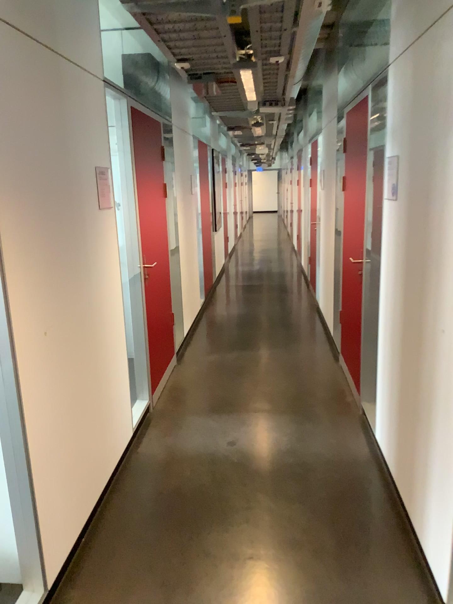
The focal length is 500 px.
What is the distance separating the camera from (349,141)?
3742 mm

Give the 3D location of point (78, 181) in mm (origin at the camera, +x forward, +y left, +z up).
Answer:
(2312, 682, 525)

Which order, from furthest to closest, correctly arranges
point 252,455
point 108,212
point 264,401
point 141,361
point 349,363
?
point 349,363
point 264,401
point 141,361
point 252,455
point 108,212

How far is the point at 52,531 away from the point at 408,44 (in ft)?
8.10

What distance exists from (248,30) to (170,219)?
2192 mm

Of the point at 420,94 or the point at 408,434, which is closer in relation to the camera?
the point at 420,94

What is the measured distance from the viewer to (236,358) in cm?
470

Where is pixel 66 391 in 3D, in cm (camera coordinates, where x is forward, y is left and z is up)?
(212, 68, -41)

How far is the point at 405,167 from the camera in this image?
215 centimetres

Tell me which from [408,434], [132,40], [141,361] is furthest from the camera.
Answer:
[132,40]

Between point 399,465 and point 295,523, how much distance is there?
22.6 inches

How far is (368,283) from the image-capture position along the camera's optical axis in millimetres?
3221

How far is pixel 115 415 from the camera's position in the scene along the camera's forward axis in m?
2.87

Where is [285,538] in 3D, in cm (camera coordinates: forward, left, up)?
(231, -28, -112)

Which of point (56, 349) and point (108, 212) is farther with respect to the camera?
point (108, 212)

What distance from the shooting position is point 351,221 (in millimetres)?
3879

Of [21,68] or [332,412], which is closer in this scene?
[21,68]

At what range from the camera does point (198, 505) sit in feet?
8.44

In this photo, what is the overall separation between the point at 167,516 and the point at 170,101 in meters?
3.61

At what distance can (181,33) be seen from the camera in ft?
8.14

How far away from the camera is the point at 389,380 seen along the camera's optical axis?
8.48 ft

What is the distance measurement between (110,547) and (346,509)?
3.77ft

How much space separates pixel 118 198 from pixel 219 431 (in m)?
1.65
